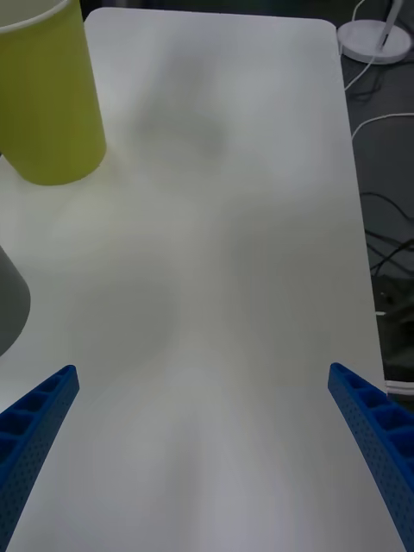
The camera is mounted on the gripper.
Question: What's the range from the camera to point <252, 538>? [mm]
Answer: about 314 millimetres

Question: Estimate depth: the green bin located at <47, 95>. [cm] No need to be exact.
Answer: about 42 centimetres

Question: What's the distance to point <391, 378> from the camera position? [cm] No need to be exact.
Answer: about 74 centimetres

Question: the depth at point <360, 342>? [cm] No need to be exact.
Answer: about 41 centimetres

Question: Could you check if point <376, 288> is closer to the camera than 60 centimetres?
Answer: no

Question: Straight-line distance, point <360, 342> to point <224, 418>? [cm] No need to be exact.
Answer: about 19 centimetres

